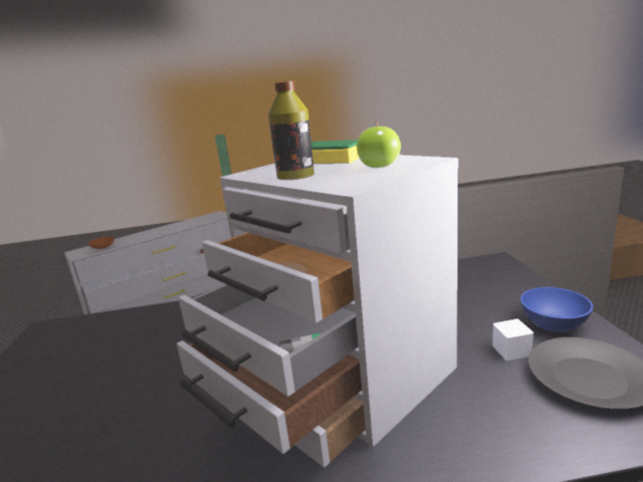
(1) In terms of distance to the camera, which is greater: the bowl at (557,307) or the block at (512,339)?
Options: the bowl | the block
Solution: the bowl
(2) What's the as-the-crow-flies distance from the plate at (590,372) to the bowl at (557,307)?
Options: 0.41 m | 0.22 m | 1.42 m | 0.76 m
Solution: 0.22 m
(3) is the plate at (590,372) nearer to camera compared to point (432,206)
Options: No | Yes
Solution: No
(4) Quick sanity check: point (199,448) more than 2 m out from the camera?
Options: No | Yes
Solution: No
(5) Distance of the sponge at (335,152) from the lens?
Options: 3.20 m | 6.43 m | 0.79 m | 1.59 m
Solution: 0.79 m
